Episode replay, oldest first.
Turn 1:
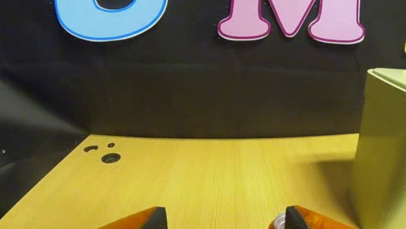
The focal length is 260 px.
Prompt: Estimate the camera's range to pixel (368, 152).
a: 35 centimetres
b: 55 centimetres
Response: a

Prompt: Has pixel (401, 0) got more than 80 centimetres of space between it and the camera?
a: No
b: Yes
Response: a

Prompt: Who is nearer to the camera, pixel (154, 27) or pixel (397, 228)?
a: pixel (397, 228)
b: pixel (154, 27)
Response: a

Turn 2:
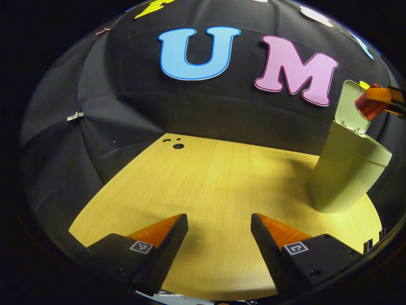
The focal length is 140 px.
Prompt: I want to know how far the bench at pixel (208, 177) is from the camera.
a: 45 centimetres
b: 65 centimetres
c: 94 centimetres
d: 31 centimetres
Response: a

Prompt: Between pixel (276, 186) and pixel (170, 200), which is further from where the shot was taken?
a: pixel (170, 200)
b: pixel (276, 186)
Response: b

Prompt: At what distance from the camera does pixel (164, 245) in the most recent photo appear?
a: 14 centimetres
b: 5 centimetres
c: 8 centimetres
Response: c

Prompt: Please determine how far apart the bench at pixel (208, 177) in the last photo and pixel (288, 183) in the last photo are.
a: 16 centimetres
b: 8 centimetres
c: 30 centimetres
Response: c

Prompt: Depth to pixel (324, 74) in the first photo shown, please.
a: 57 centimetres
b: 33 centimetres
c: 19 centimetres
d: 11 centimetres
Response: a

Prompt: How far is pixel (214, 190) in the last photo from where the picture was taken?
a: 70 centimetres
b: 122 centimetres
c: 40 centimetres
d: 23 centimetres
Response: c

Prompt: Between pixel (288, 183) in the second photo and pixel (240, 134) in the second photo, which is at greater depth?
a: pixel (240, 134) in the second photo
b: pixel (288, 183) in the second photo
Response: a

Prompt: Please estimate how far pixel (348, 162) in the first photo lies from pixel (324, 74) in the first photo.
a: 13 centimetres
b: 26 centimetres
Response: b

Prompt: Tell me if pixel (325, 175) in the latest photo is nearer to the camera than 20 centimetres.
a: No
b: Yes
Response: a

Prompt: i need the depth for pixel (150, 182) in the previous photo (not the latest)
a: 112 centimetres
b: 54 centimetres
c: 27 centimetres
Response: b

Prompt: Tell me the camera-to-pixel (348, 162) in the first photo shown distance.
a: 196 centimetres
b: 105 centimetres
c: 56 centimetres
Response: c

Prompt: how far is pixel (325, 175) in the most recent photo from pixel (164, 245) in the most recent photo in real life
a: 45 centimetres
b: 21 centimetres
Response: a

